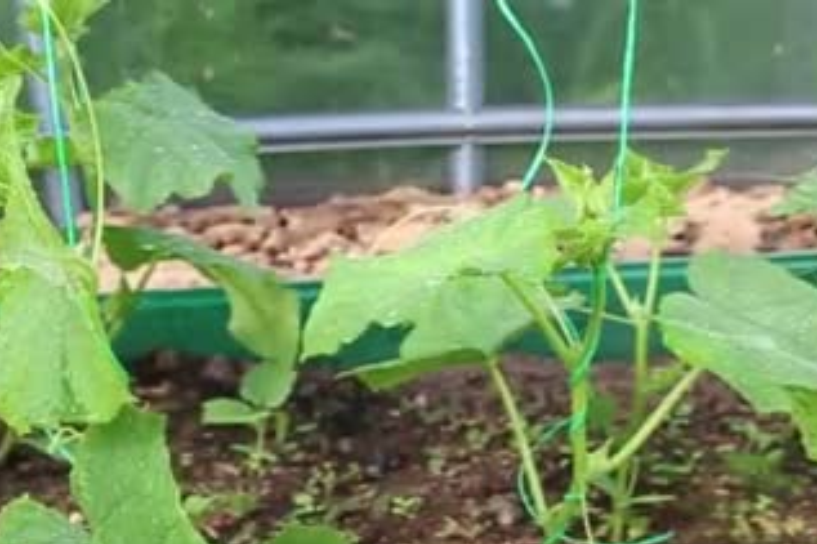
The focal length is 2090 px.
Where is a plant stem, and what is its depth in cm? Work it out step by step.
Location: (640, 385)
Edges: (622, 537), (655, 246)
Apparent span = √((655 - 622)² + (537 - 246)²) = 293 px
Actual span ≈ 16.5 cm
Distance = focal length × actual span / apparent span = 2090 × 16.5 / 293 = 117.7 cm
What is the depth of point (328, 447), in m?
1.27
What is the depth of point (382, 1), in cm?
156.6
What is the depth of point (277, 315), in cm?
122.9
